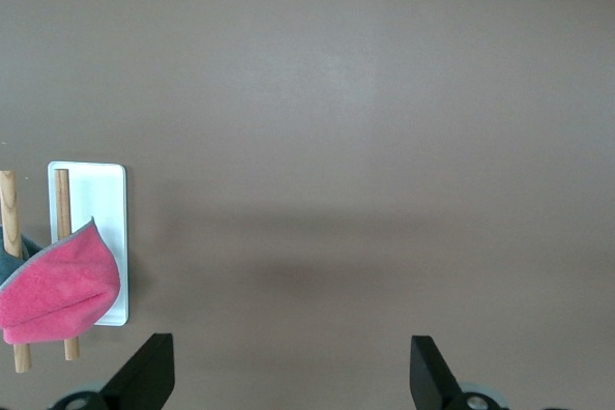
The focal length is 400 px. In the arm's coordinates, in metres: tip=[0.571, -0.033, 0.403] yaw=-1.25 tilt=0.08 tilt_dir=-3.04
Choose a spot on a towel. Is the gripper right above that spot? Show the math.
Towel: pixel (53, 292)
Going straight down, the gripper lands at: (317, 187)
Gap right in the image ≈ -0.298 m
Gap up in the image ≈ -0.095 m
Image right, in the arm's axes = (cos(yaw), sin(yaw)) = (cos(-1.25), sin(-1.25)) = (0.315, -0.949)
Image up, in the arm's axes = (-sin(yaw), cos(yaw)) = (0.949, 0.315)
Move = gap right × image right + gap up × image up = -0.298 × (0.315, -0.949) + (-0.095) × (0.949, 0.315) = (-0.184, 0.253) m
Target = tip + move = (0.571, -0.033) + (-0.184, 0.253) = (0.387, 0.220) m
Length of the move = √((-0.184)² + 0.253²) = 0.313 m
Lined up (within 0.02 m)? 0.313 ≥ 0.02, so no
